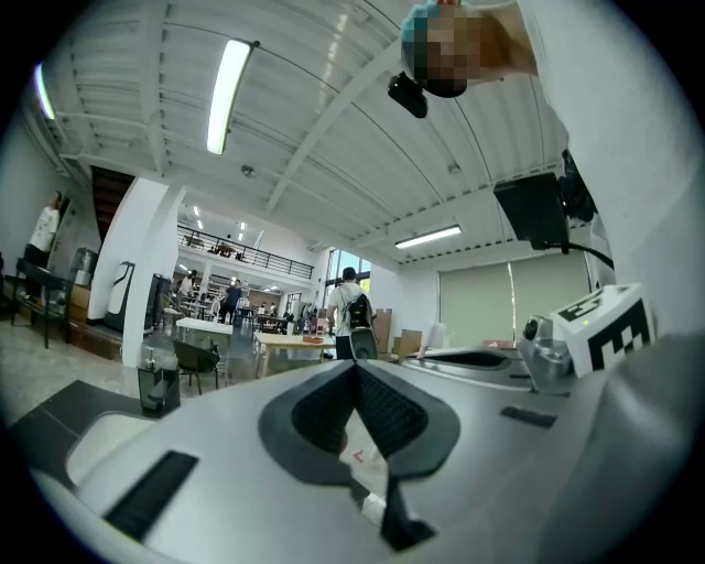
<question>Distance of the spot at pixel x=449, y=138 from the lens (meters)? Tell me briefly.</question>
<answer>It's about 1.17 metres away.</answer>
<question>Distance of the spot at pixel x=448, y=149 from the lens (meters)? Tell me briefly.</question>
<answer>It's about 1.29 metres away.</answer>
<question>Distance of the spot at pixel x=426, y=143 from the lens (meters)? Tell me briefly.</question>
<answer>It's about 1.30 metres away.</answer>
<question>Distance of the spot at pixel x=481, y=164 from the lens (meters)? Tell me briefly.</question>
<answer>It's about 1.31 metres away.</answer>
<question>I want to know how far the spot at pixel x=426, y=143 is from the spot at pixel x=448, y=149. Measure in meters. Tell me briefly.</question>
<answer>It comes to 0.25 metres.</answer>
